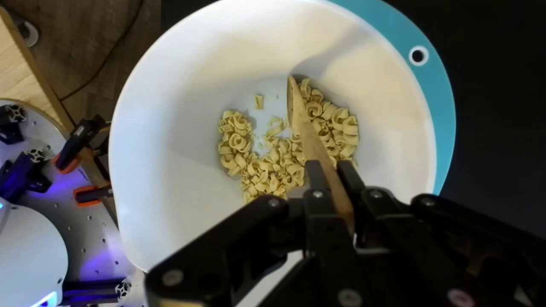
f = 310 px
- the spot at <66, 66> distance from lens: 130.4 cm
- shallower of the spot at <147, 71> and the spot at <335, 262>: the spot at <335, 262>
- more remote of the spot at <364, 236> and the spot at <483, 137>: the spot at <483, 137>
